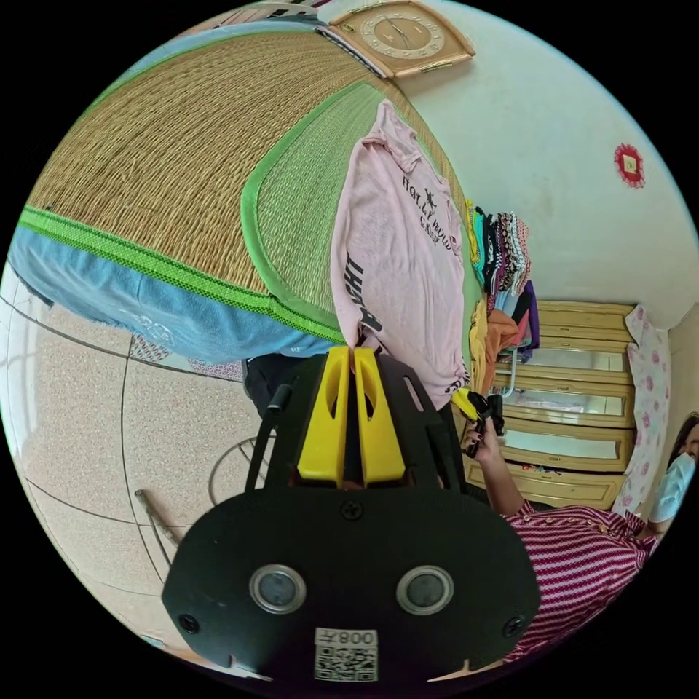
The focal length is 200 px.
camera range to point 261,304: 0.150 meters
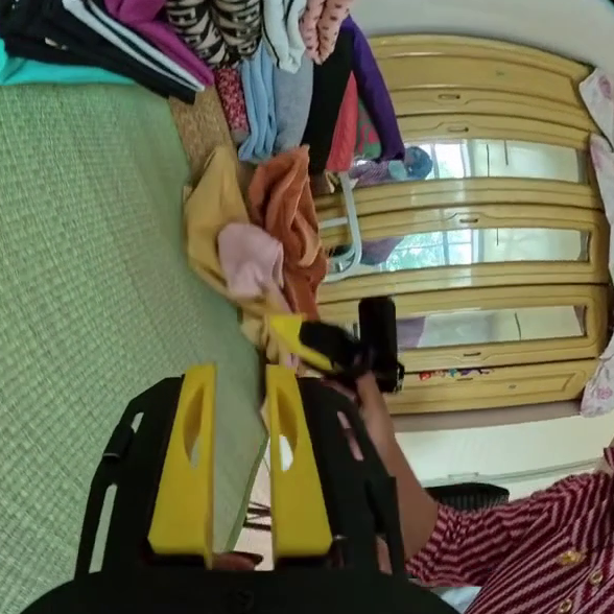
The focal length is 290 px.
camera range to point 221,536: 0.294 meters
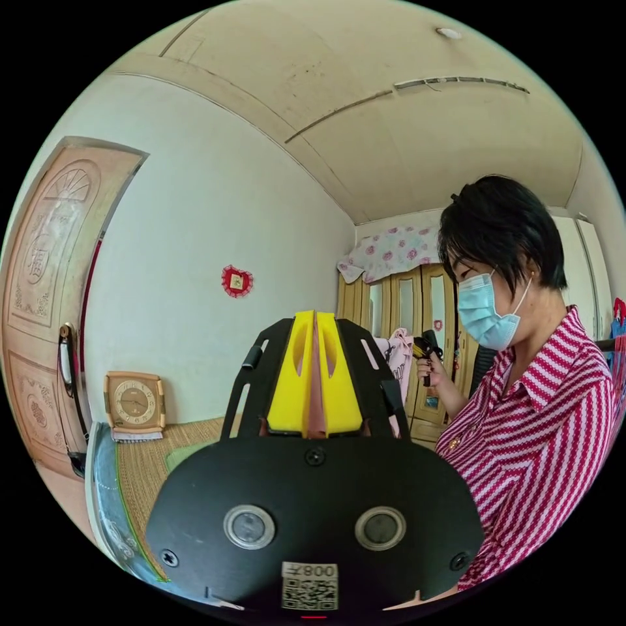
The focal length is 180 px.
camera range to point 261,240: 1.459 meters
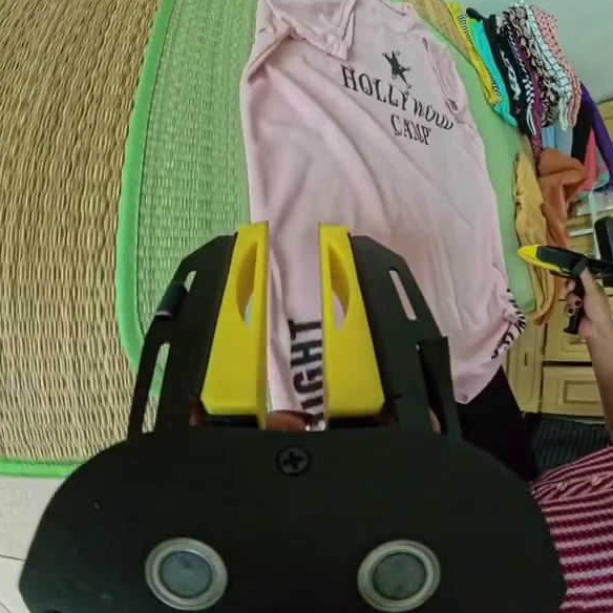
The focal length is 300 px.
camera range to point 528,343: 1.540 meters
